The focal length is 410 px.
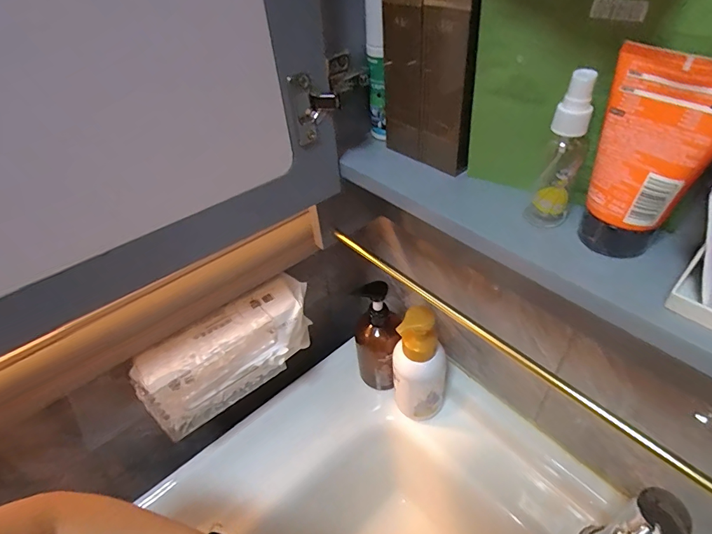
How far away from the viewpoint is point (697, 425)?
381mm

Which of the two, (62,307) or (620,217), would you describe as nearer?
(620,217)

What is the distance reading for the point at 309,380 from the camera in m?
0.694

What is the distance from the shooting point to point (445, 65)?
0.381 m

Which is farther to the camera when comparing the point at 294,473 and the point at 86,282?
the point at 294,473

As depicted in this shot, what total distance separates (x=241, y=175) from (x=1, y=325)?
214 millimetres

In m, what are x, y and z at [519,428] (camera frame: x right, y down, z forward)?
(0.225, 0.223, 0.563)

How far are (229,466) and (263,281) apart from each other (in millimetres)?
285

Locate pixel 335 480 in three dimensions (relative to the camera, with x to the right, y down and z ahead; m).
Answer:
(-0.031, 0.335, 0.640)

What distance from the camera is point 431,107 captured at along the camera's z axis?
40.9 cm

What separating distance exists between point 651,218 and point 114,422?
0.634 metres

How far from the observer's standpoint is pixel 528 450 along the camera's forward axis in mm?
555

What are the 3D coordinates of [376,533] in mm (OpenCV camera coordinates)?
(31, 418, 642)

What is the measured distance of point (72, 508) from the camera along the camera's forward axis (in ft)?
1.098

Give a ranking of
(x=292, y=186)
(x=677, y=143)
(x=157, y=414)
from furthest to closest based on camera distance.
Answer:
(x=157, y=414), (x=292, y=186), (x=677, y=143)

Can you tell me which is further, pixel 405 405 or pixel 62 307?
pixel 405 405

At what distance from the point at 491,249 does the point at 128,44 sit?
29.1cm

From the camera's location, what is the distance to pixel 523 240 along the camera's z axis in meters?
0.338

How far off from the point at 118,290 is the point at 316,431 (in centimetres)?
39.8

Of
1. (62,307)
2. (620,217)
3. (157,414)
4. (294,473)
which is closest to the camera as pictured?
(620,217)

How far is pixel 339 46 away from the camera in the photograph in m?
0.395

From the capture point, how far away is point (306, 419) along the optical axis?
65.2 centimetres

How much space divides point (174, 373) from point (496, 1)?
47.1 centimetres
